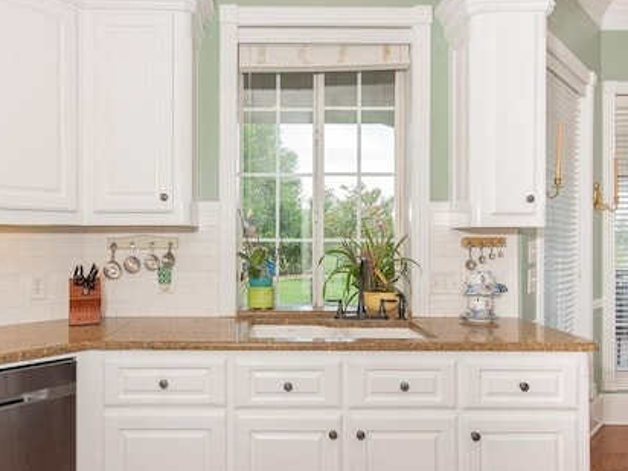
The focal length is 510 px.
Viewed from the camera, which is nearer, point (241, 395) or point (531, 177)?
point (241, 395)

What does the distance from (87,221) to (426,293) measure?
1690mm

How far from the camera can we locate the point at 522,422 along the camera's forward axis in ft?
6.54

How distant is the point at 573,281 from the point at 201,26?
2.76 m

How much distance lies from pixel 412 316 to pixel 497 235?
2.00 feet

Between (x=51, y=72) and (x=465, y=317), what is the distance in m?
2.20

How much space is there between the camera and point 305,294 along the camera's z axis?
9.53ft

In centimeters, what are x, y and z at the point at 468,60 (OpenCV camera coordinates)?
(71, -81, 240)

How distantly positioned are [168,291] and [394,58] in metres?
1.71

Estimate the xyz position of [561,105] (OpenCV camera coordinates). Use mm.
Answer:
(1509, -791, 3212)

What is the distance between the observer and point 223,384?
77.1 inches

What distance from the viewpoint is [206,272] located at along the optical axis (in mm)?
2625

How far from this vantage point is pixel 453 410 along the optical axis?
1990 mm

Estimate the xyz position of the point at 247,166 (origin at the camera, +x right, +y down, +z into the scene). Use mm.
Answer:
(-379, -388, 2880)

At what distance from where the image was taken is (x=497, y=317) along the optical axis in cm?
257

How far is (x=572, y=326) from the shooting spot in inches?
133

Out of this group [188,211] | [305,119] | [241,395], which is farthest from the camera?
[305,119]

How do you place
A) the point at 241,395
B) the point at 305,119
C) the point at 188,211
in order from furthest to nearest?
the point at 305,119 > the point at 188,211 > the point at 241,395

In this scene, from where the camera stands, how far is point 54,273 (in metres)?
2.44

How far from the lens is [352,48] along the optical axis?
2.75 m

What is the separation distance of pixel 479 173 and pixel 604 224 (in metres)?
1.84

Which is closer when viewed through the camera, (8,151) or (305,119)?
(8,151)

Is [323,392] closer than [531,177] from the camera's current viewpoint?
Yes
